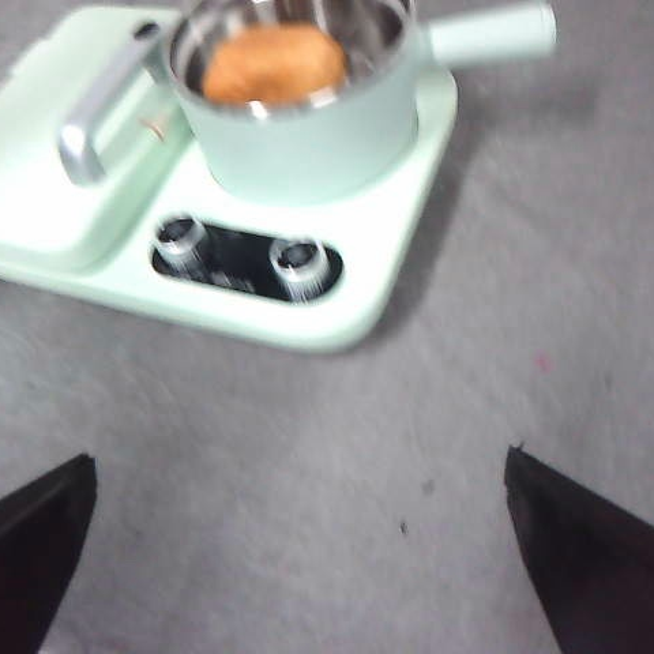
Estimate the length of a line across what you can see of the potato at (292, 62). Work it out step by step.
True size ~ 8.8 cm
Edges: (203, 79), (343, 53)
Size in the image = sqrt((343 - 203)**2 + (79 - 53)**2) = 142 px
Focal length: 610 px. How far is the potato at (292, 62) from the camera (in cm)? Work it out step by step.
Distance from the camera = focal length * true size / size in the image = 610 * 8.8 / 142 = 37.8 cm
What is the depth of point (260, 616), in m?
0.33
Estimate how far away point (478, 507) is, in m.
0.34
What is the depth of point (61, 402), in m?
0.43
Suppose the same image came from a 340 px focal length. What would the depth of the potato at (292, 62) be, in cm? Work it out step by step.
Distance from the camera = focal length * true size / size in the image = 340 * 8.8 / 142 = 21.1 cm
